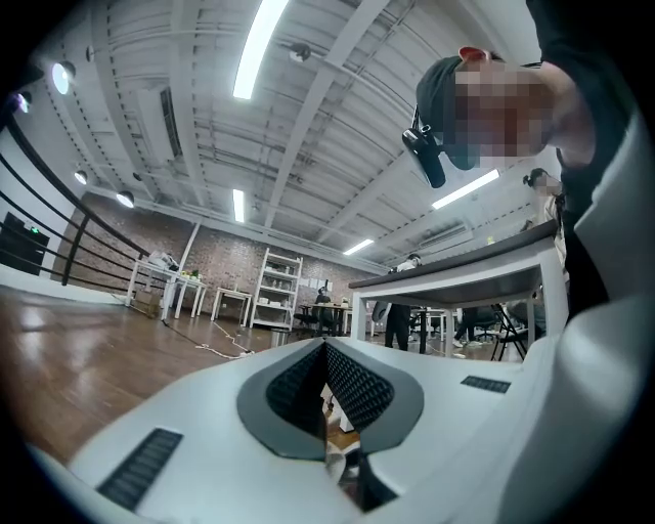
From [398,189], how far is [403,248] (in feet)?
8.815

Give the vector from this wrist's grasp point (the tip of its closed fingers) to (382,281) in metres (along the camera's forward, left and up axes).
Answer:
(0.478, -0.211, -0.028)

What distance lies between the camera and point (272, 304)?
3.614m

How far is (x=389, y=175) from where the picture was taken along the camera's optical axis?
2.185 metres

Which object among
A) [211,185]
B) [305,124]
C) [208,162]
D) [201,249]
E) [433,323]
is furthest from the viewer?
[433,323]

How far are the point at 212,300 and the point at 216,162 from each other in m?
3.244

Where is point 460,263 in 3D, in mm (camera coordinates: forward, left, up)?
(336, -353, -6)

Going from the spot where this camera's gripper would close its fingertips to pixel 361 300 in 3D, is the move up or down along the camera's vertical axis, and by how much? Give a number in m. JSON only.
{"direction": "down", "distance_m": 0.131}

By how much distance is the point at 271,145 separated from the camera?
2091 mm

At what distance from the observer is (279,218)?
4.135m

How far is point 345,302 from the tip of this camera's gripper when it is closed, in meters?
2.689

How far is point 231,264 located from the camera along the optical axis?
3.860m

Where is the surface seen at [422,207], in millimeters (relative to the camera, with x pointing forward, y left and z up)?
(3036, -2129, 1214)

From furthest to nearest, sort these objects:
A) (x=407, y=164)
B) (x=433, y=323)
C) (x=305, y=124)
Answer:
(x=433, y=323)
(x=407, y=164)
(x=305, y=124)

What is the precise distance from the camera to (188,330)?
163.3cm

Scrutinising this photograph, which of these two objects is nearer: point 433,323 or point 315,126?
point 315,126

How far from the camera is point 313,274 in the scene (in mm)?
4935

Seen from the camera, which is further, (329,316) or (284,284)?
(284,284)

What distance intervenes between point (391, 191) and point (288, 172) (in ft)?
6.523

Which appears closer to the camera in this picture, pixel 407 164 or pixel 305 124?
pixel 305 124

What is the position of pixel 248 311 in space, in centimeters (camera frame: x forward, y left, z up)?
(365.7, 203.6, -130.4)

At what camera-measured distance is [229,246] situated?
3.939 m

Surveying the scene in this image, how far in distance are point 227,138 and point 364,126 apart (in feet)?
7.157

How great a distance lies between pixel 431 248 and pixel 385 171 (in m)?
3.053

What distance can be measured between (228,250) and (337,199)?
126.63 inches

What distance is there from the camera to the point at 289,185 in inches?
116.96

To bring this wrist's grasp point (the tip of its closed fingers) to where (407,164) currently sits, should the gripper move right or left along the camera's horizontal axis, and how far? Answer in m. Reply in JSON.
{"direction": "right", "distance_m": 1.176}
